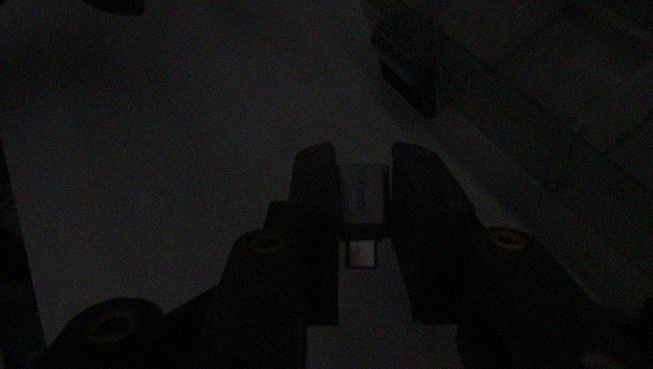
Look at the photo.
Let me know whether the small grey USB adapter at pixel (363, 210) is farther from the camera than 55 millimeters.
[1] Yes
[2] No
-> 1
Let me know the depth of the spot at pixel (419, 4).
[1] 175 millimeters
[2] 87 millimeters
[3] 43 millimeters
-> 1
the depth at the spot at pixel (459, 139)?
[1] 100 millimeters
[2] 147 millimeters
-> 2
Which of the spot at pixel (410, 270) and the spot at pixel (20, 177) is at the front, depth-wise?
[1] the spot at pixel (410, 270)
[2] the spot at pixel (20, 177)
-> 1
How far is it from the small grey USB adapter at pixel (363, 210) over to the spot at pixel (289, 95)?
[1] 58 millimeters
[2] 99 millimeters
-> 2
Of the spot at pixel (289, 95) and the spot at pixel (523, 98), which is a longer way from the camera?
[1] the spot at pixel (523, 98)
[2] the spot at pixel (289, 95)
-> 2
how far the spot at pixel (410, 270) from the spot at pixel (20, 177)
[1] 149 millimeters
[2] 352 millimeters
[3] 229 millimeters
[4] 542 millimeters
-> 3
